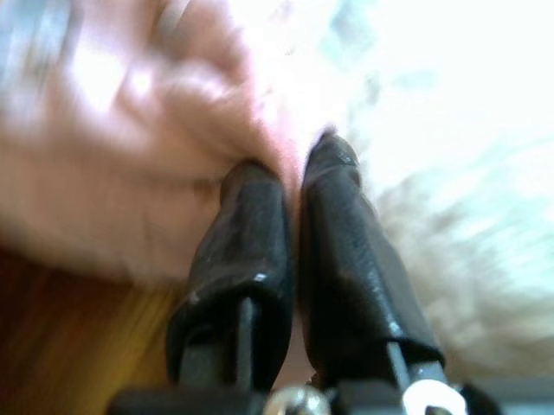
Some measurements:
(1) So how far is the spot at (217,150) from the spot at (363,380)? [cm]
Solution: Taking depth into account, the spot at (217,150) and the spot at (363,380) are 5.9 cm apart.
(2) Please report the distance between the lens and the spot at (281,357). [cm]
Solution: Along the camera's viewing axis, the spot at (281,357) is 7.0 cm out.
(3) So which is further, the spot at (173,87) or the spot at (203,244)?
Solution: Comparing the spot at (203,244) and the spot at (173,87), the more distant object is the spot at (173,87).
(4) distance camera the spot at (363,380)
[cm]
Solution: The distance from the camera to the spot at (363,380) is 6.1 cm.
(5) What is the depth value of the spot at (217,150)? [cm]
Solution: The z-distance from the camera to the spot at (217,150) is 8.5 cm.
(6) what depth is the spot at (238,139) at
[cm]
Solution: From the viewpoint of this photo, the spot at (238,139) is 7.7 cm away.
(7) Depth to the spot at (276,149), please. [cm]
Solution: The image puts the spot at (276,149) at a depth of 7.2 cm.
(8) Calculate the distance from the spot at (173,87) to the spot at (238,139). [cm]
Solution: The direct distance between the spot at (173,87) and the spot at (238,139) works out to 2.7 cm.
